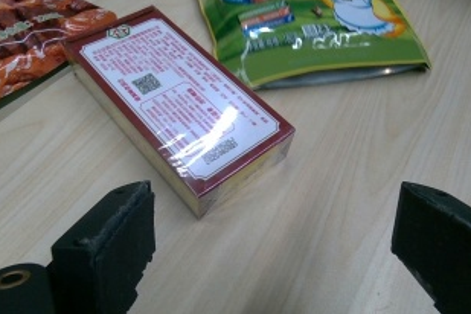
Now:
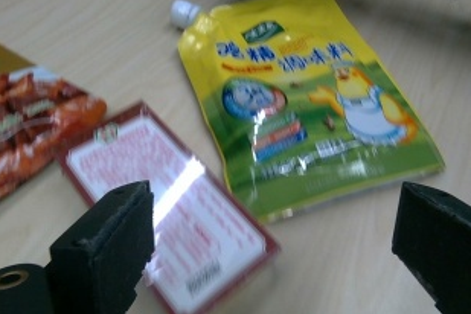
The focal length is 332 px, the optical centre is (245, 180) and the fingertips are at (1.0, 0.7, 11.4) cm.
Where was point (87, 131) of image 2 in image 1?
[99, 29]
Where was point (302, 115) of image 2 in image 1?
[292, 3]
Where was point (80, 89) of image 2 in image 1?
[89, 3]
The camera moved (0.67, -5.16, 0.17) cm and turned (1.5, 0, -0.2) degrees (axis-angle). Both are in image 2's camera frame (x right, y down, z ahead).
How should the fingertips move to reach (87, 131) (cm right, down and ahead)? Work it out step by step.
Match in image 1: (99, 29)
Lens distortion: small
Corrected for the turn = (99, 29) rotated by (-1.5, 0, 0.2) degrees = (101, 39)
Disparity in y = 39 - 131 = -92 px
Pixels from centre = 39 - 180 = -141 px
Depth = (focal length · move down - pixels from centre · move ahead) / disparity = (332 · (-5.16) - (-141) · 0.17) / (-92) = (-1713.12 - (-23.97)) / (-92) = -1689.15 / (-92) = 18.4 cm
Right of the camera = (x - centre x) · depth / focal length = (87 - 245) · 18.4 / 332 = -8.8 cm
Down from the camera = (y - centre y) · depth / focal length = (131 - 180) · 18.4 / 332 = -2.7 cm
Offset = (right, down, depth) - fingertips = (-8.8, -2.7, 18.4) - (1.0, 0.7, 11.4) = (-9.8, -3.4, 7.0) cm
Would closing now pinch that exact spot? no
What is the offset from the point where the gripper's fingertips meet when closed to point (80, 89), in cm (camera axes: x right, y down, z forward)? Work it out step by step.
Match in image 1: (89, 3)
Lens distortion: small
Corrected for the turn = (89, 3) rotated by (-1.5, 0, 0.2) degrees = (92, 13)
Disparity in y = 13 - 89 = -76 px
Pixels from centre = 13 - 180 = -167 px
Depth = (focal length · move down - pixels from centre · move ahead) / disparity = (332 · (-5.16) - (-167) · 0.17) / (-76) = (-1713.12 - (-28.39)) / (-76) = -1684.73 / (-76) = 22.2 cm
Right of the camera = (x - centre x) · depth / focal length = (80 - 245) · 22.2 / 332 = -11.0 cm
Down from the camera = (y - centre y) · depth / focal length = (89 - 180) · 22.2 / 332 = -6.1 cm
Offset = (right, down, depth) - fingertips = (-11.0, -6.1, 22.2) - (1.0, 0.7, 11.4) = (-12.0, -6.8, 10.8) cm
Would closing now pinch that exact spot? no
